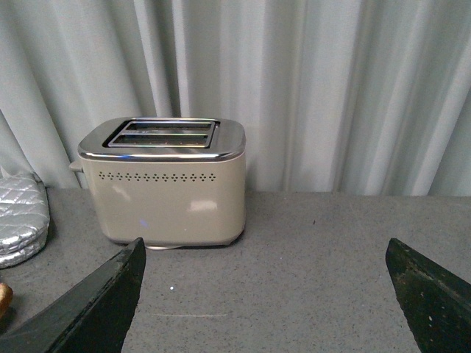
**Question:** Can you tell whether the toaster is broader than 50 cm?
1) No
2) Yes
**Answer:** 1)

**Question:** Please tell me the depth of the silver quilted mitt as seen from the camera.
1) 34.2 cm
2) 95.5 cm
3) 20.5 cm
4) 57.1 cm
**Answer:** 4)

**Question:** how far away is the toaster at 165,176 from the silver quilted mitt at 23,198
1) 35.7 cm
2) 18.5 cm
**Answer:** 1)

